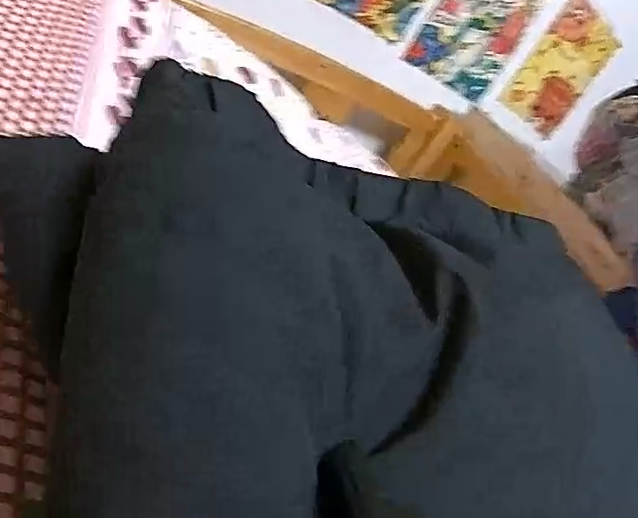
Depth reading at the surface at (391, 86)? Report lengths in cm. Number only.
113.5

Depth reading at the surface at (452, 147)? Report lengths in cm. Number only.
116.1

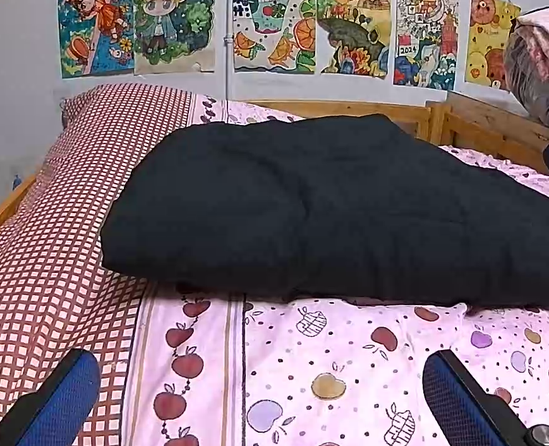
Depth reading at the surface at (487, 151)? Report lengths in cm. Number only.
102.6

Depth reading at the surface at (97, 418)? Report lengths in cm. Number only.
17.0

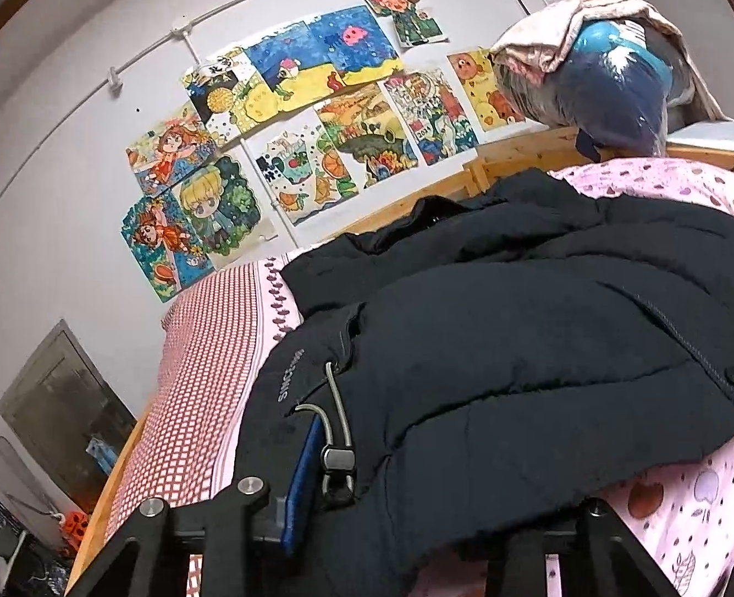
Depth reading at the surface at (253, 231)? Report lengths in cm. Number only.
110.5

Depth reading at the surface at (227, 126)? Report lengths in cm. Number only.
98.6

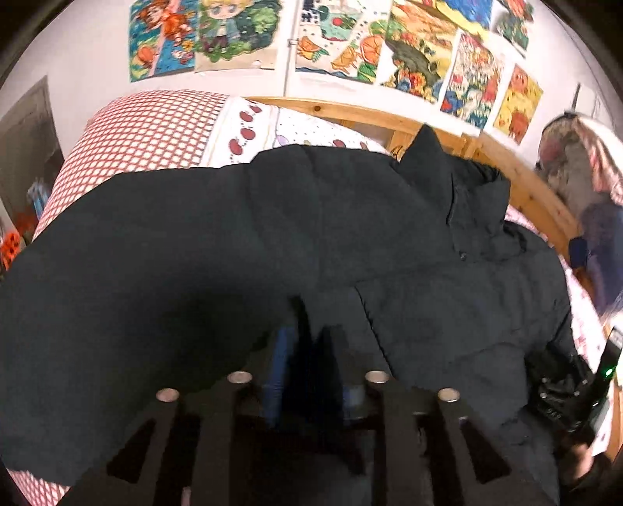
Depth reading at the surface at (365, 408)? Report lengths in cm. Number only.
6.8

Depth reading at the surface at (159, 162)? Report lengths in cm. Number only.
17.2

